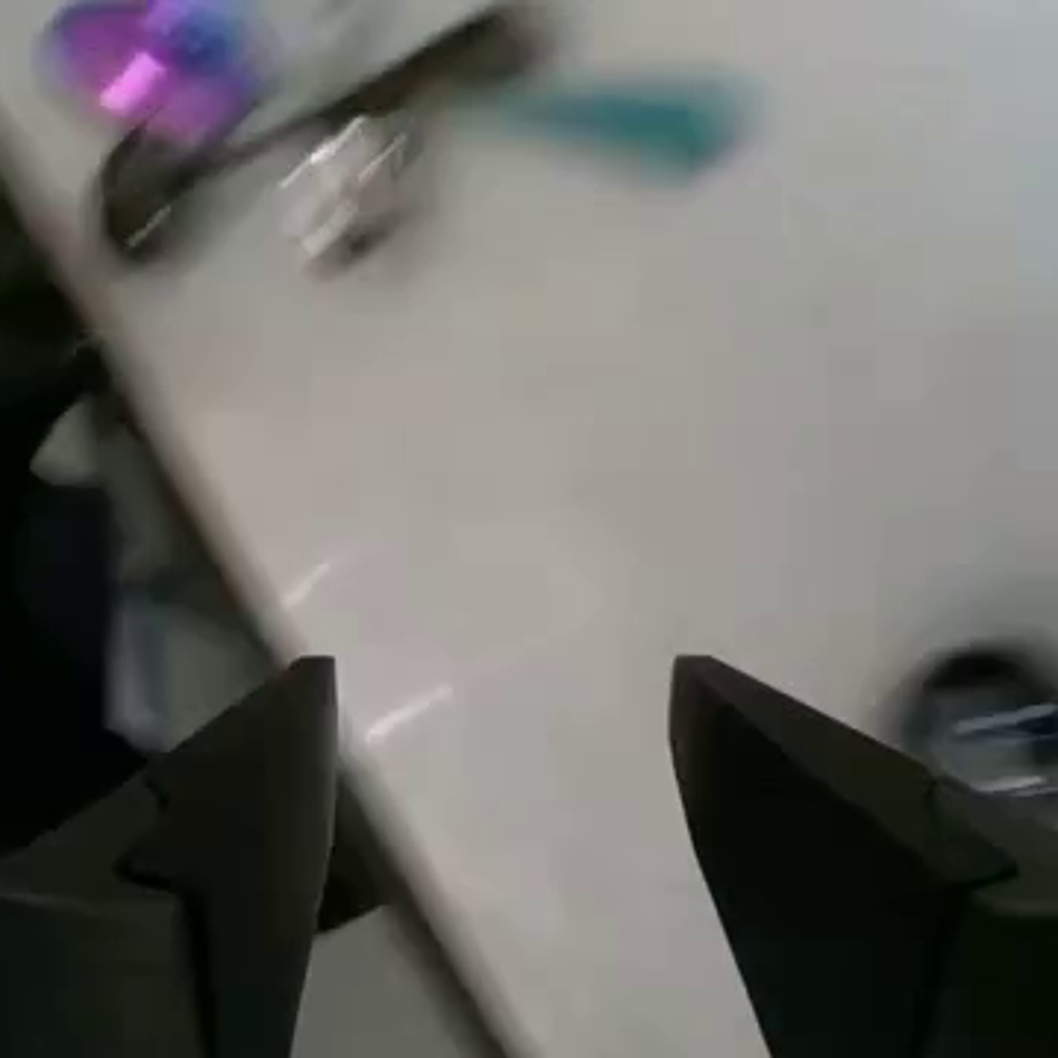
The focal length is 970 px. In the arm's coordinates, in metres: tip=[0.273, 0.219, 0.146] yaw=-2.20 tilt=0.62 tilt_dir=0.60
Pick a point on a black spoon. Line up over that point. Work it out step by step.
Black spoon: at (480, 54)
Going straight down, the gripper lands at: (793, 536)
Error right in the picture ≈ -0.083 m
Error up in the picture ≈ 0.117 m
Picture right, in the arm's axes = (cos(yaw), sin(yaw)) = (cos(-2.20), sin(-2.20)) = (-0.589, -0.808)
Picture up, in the arm's axes = (-sin(yaw), cos(yaw)) = (0.808, -0.589)
Move = error right · picture right + error up · picture up = -0.083 · (-0.589, -0.808) + 0.117 · (0.808, -0.589) = (0.143, -0.002) m
Target = tip + move = (0.273, 0.219) + (0.143, -0.002) = (0.416, 0.217) m
Length of the move = √(0.143² + (-0.002)²) = 0.143 m
Lined up before moving (within 0.02 m)? 0.143 ≥ 0.02, so no
